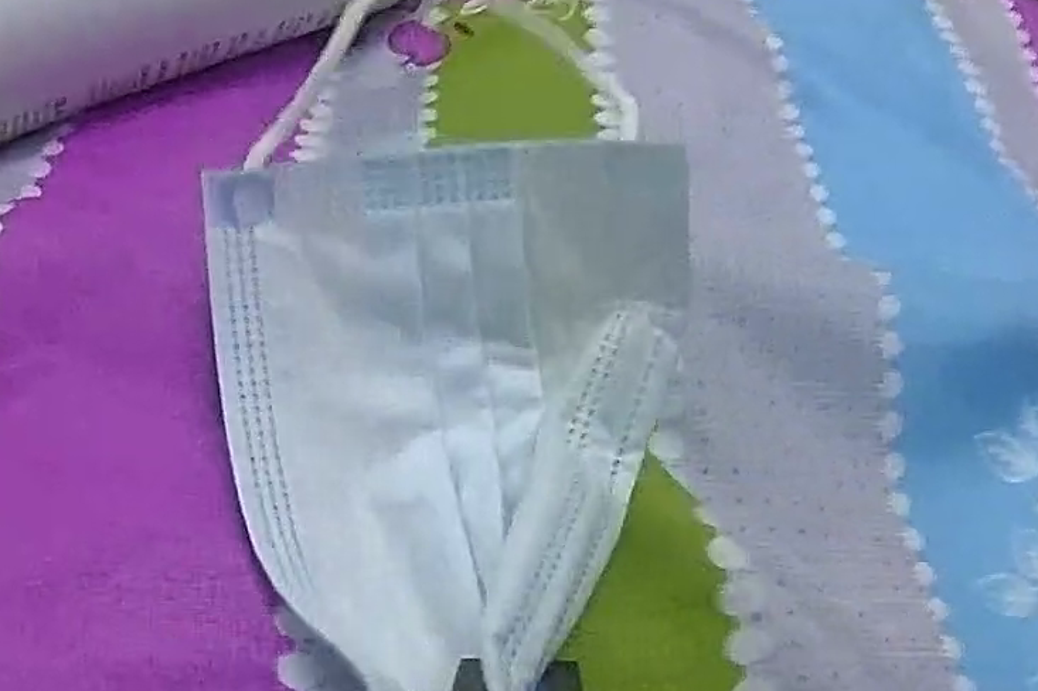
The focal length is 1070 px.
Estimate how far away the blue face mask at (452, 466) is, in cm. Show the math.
Physical size ≈ 7.2 cm
Endpoints: (232, 466), (637, 466)
Size in the image = 637 − 232 = 405 px
Distance = focal length × physical size ÷ size in the image = 1070 × 7.2 ÷ 405 = 19.0 cm
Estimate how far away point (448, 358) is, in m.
0.195
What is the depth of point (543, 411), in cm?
19.3
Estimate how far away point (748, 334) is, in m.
0.233
